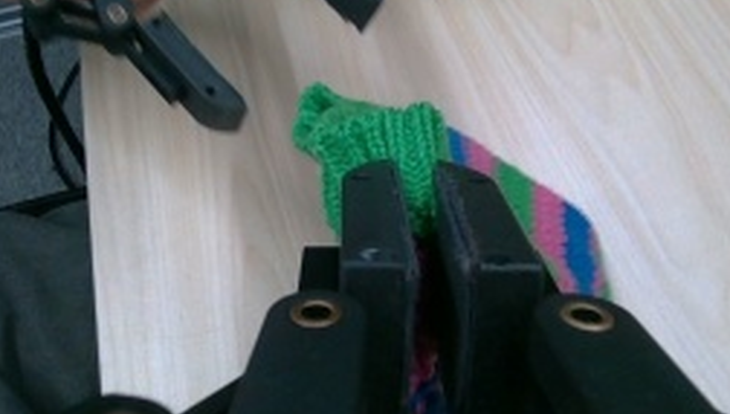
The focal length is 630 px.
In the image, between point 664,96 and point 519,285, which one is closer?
point 519,285

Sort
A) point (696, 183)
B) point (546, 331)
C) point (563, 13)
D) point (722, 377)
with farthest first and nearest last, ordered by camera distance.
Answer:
point (563, 13)
point (696, 183)
point (722, 377)
point (546, 331)

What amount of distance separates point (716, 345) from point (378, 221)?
0.206 metres

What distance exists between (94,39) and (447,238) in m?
0.150

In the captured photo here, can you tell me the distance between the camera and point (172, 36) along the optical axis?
0.616 feet

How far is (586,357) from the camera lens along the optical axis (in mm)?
63

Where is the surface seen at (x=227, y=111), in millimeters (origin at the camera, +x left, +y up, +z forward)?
(42, 29, 189)

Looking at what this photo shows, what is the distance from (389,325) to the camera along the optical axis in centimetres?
7.5

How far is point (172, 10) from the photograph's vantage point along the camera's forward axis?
1.097 feet

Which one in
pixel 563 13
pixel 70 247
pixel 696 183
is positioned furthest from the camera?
pixel 70 247

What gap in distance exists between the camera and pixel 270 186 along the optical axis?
28.1 centimetres

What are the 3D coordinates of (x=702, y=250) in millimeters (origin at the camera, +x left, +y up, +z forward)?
(-134, -17, 255)

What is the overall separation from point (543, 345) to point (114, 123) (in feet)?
0.916

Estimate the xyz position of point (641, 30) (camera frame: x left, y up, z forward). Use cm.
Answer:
(-13.6, 8.7, 30.7)

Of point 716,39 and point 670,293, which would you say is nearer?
point 670,293

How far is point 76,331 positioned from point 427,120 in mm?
310

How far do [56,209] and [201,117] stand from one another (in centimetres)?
28.3

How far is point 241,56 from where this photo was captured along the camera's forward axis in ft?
1.039

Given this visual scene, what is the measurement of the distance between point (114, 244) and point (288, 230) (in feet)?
0.251

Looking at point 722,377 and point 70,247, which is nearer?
point 722,377

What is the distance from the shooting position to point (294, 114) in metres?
0.298

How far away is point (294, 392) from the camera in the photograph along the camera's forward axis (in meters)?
0.057

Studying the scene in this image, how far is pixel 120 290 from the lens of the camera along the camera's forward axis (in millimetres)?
263
